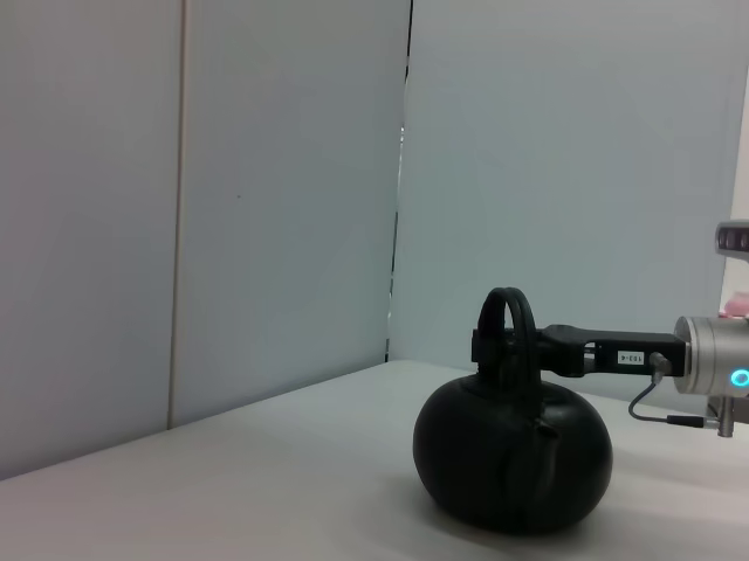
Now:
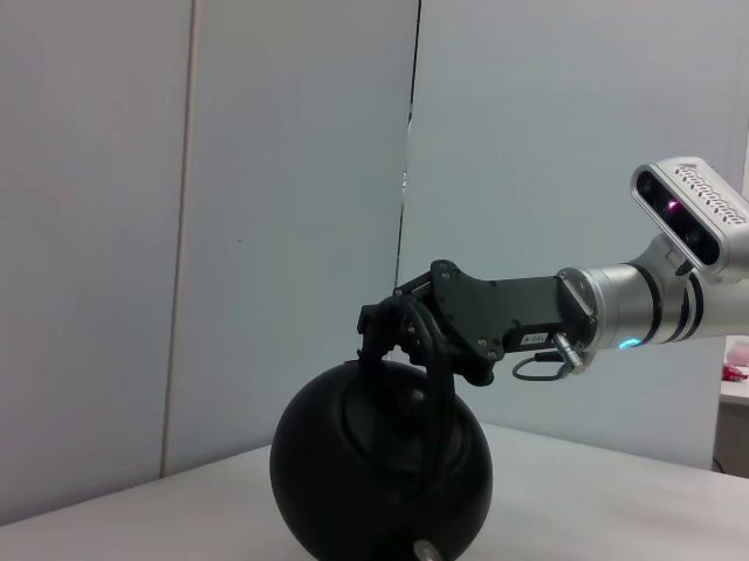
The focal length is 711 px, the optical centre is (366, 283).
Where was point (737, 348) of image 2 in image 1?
[736, 299]
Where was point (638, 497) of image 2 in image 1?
[632, 440]
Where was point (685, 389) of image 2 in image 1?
hidden
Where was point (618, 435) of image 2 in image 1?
[614, 383]
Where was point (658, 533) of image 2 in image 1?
[650, 474]
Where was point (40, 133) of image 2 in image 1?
[35, 91]
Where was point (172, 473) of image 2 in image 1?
[179, 425]
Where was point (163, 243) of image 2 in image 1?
[161, 200]
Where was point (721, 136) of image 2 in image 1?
[718, 83]
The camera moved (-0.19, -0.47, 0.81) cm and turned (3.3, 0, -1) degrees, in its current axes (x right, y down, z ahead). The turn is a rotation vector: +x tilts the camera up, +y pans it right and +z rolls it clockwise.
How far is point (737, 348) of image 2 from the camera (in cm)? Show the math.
Match in image 1: (736, 299)
Lens distortion: small
With the camera's turn undone = (736, 299) rotated by (-3.3, 0, 1) degrees = (736, 347)
Parallax in x = 736 - 737 = -1 px, too small to triangulate
Depth by eye ≈ 225.6 cm
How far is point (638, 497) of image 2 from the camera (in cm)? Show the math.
Match in image 1: (632, 440)
Lens distortion: small
With the camera's turn undone = (632, 440) rotated by (-3.3, 0, 1) degrees = (633, 488)
Parallax in y = 488 - 497 = -9 px, too small to triangulate
Depth by eye ≈ 66.0 cm
